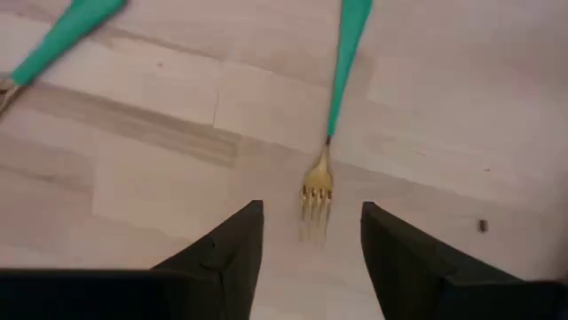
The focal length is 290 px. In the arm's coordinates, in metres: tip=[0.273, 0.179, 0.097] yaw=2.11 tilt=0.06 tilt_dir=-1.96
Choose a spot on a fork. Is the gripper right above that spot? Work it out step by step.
Fork: pixel (330, 133)
Spot straight below the gripper: (305, 142)
Error right in the image ~ 0.018 m
Error up in the image ~ 0.008 m
Image right, in the arm's axes = (cos(yaw), sin(yaw)) = (cos(2.11), sin(2.11)) = (-0.513, 0.858)
Image up, in the arm's axes = (-sin(yaw), cos(yaw)) = (-0.858, -0.513)
Move = error right * image right + error up * image up = 0.018 * (-0.513, 0.858) + 0.008 * (-0.858, -0.513) = (-0.016, 0.011) m
Target = tip + move = (0.273, 0.179) + (-0.016, 0.011) = (0.257, 0.190) m
Distance to move = sqrt((-0.016)**2 + 0.011**2) = 0.019 m
Lined up (within 0.02 m)? 0.019 < 0.02, so yes
